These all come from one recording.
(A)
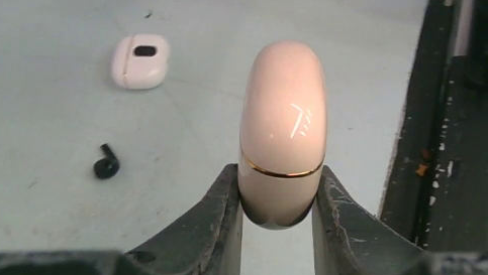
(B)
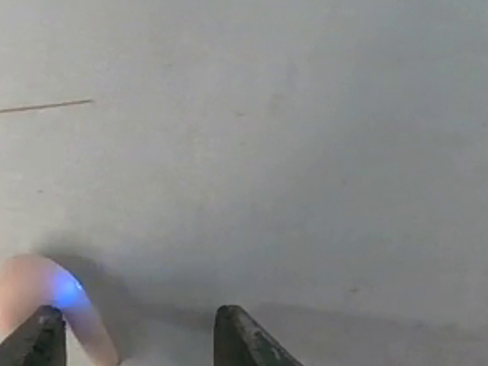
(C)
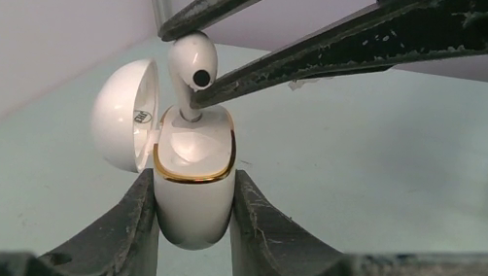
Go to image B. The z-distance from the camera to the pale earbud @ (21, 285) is 0.154 m.
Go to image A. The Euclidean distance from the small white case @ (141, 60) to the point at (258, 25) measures 0.115 m.
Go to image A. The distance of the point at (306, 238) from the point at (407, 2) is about 0.260 m.
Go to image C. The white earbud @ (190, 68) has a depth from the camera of 0.119 m.
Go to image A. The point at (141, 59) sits 0.362 m from the camera.
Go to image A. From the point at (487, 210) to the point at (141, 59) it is 0.287 m.
